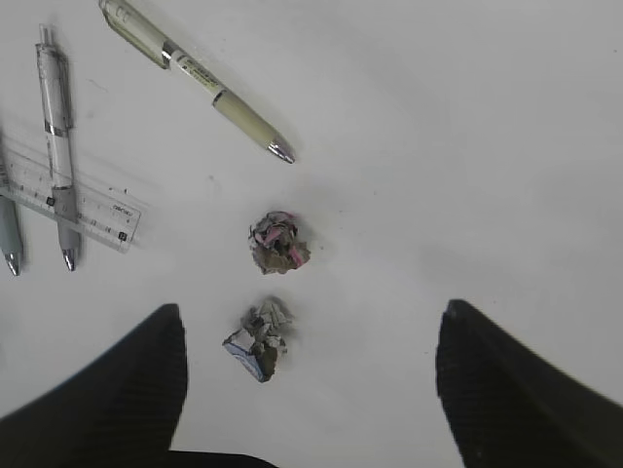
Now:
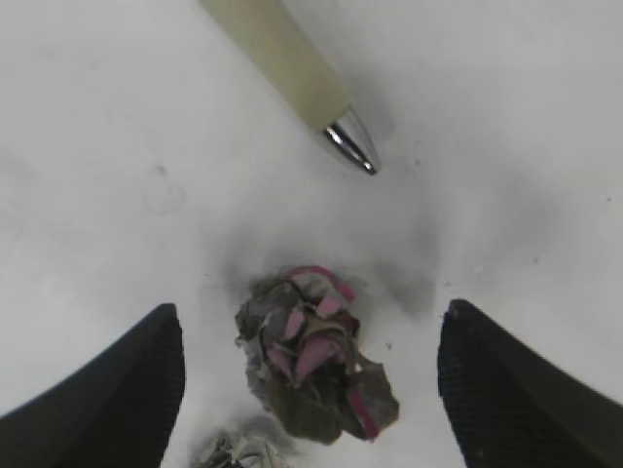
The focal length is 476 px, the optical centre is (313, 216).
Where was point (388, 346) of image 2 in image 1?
[321, 248]
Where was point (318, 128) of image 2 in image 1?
[266, 147]
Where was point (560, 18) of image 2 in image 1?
[350, 90]
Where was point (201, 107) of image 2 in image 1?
[223, 148]
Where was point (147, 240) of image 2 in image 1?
[208, 209]
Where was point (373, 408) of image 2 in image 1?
[299, 253]
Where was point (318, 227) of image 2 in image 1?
[278, 192]
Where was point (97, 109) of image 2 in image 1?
[185, 156]
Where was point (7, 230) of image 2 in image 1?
[152, 214]
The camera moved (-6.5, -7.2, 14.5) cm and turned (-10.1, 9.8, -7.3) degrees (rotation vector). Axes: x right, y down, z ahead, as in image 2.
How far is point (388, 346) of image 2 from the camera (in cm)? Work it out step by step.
Match in image 1: (321, 248)
Lens distortion: small
Corrected for the turn = (321, 248) rotated by (10.1, -9.8, 7.3) degrees = (240, 159)
Shift in y = 159 − 346 = -187 px
Pixels from centre = 159 − 216 = -57 px
Depth = (focal length × move down − pixels from centre × move ahead) ÷ shift = (476 × (-7.2) − (-57) × 14.5) ÷ (-187) = (-3427.2 − (-826.5)) ÷ (-187) = -2600.7 ÷ (-187) = 13.9 cm
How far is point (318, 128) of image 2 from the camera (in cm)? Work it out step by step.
Match in image 1: (266, 147)
Lens distortion: small
Corrected for the turn = (266, 147) rotated by (10.1, -9.8, 7.3) degrees = (193, 43)
Shift in x = 193 − 318 = -125 px
Pixels from centre = 193 − 313 = -120 px
Depth = (focal length × move right − pixels from centre × move ahead) ÷ shift = (476 × (-6.5) − (-120) × 14.5) ÷ (-125) = (-3094 − (-1740)) ÷ (-125) = -1354 ÷ (-125) = 10.8 cm
